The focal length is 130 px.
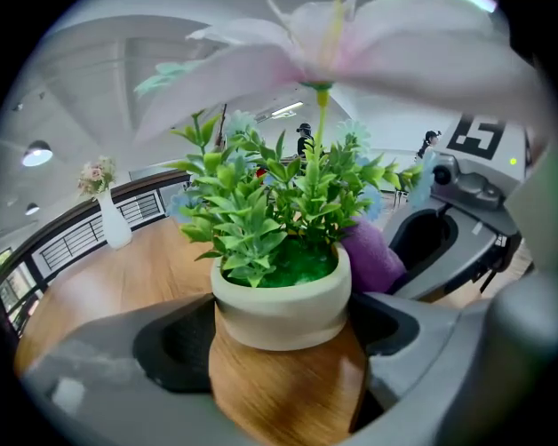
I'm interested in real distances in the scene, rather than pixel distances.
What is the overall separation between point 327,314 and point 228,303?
0.228ft

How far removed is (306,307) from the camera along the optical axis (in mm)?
75

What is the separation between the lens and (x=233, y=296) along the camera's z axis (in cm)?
8.1

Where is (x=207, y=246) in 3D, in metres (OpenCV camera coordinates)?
(-0.159, 0.052, 0.276)

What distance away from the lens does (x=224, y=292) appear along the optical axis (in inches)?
3.33

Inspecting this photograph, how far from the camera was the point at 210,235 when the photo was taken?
0.322 feet

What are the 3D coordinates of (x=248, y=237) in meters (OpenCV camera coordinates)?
(-0.021, 0.010, 0.090)

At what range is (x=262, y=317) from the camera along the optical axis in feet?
0.252

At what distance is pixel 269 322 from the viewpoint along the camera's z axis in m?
0.077

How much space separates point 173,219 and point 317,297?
643 millimetres

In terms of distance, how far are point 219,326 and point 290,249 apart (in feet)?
0.401

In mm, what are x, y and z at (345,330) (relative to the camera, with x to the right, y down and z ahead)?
(64, 105, 100)

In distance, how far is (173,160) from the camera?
3.717 meters

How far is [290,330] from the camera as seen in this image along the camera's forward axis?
78 mm

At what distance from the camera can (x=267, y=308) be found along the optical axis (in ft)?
0.247
